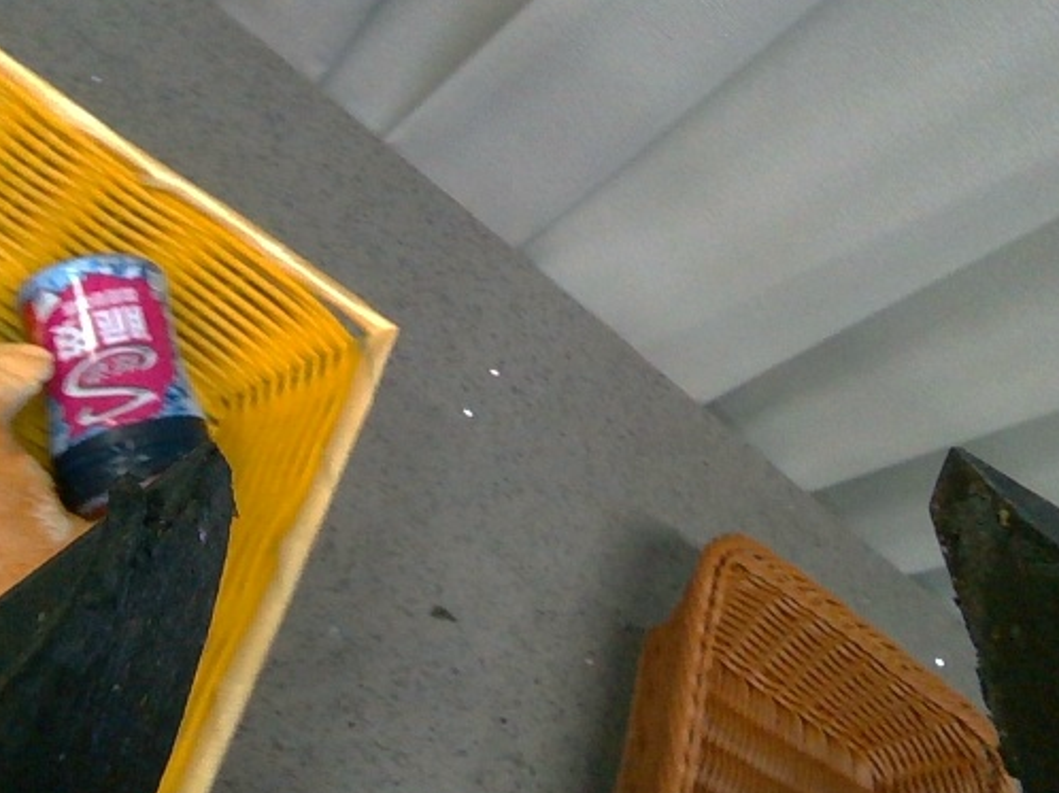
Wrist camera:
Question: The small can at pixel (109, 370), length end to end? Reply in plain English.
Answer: It measures roughly 7.3 centimeters.

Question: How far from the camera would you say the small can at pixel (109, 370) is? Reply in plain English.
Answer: About 26.5 centimeters.

